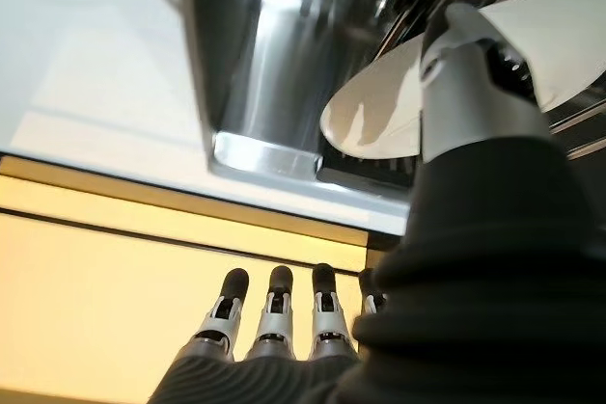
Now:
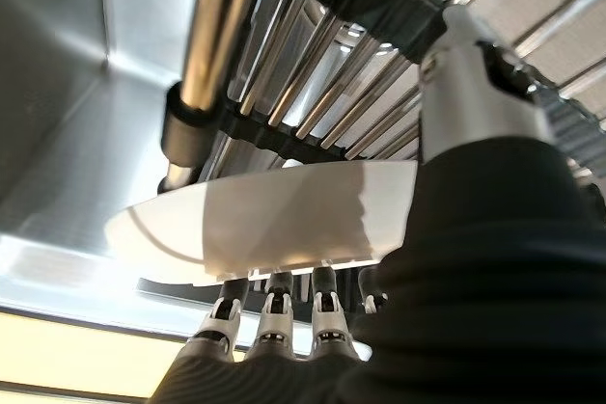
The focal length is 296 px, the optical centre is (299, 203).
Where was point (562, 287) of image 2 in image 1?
on the gripper
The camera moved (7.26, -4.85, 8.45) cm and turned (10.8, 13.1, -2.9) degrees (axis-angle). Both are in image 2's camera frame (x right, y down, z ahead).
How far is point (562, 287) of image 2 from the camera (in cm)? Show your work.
Same point in image 1: it moves with the camera, so can't triangulate
Estimated depth ~ 4.3 cm
